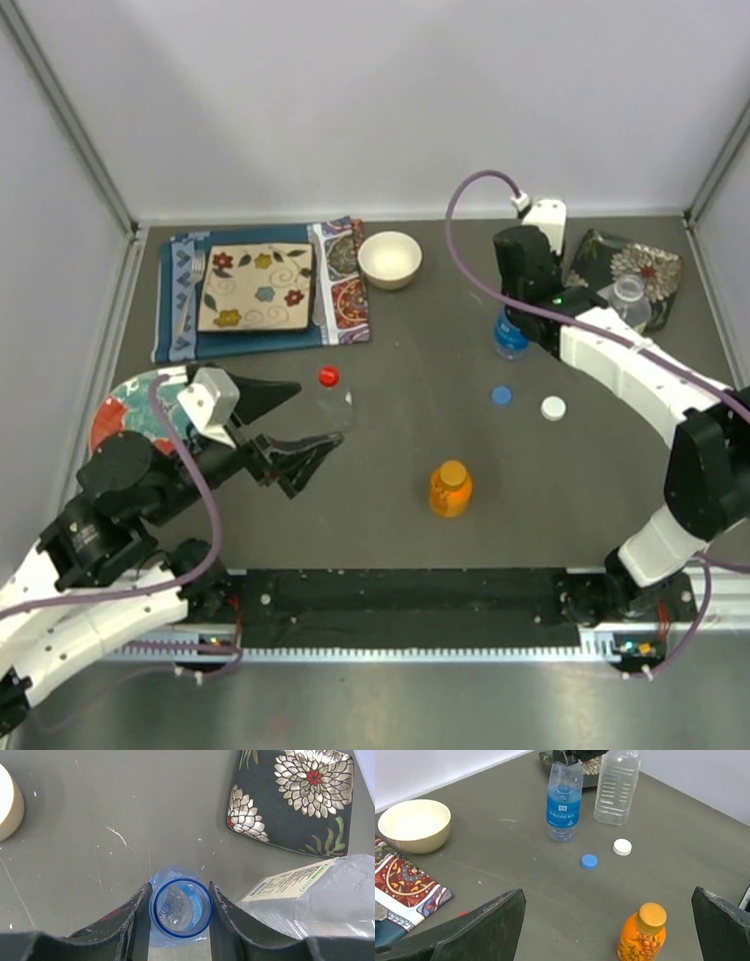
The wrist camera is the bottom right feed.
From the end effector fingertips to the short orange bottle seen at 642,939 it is 28.0 cm.
